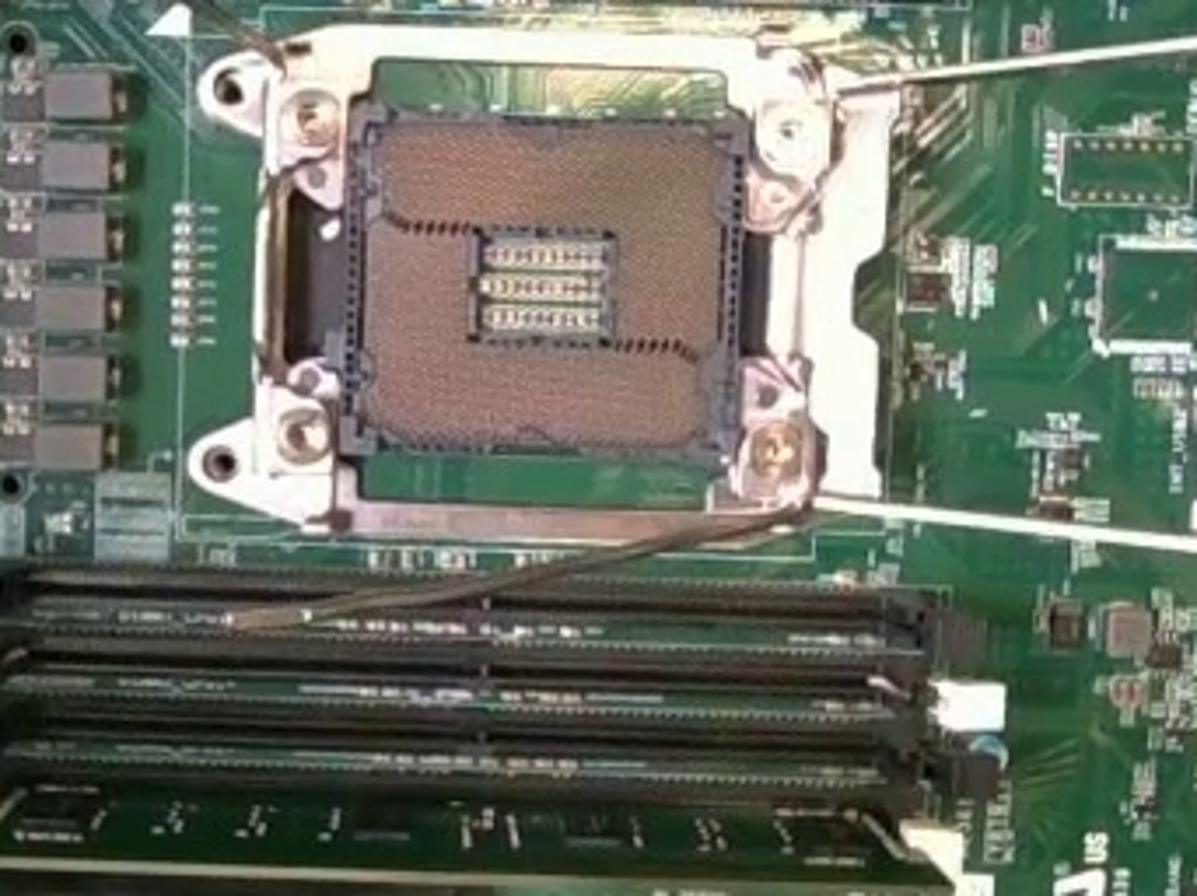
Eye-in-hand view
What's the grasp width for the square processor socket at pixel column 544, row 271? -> 5.8 centimeters.
